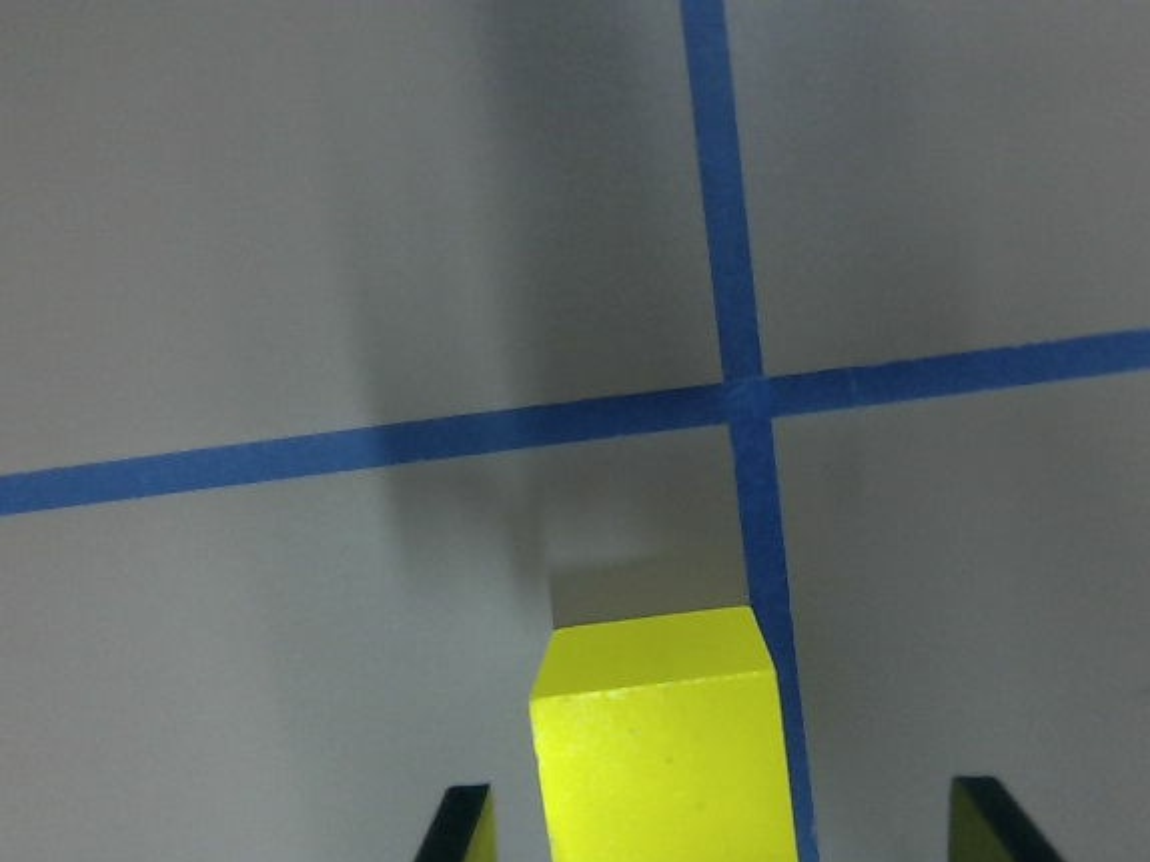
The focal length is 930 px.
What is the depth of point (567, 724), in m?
0.18
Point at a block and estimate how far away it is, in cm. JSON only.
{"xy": [656, 722], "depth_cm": 18.3}
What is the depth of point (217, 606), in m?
0.23
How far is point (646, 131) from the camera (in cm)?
21.6
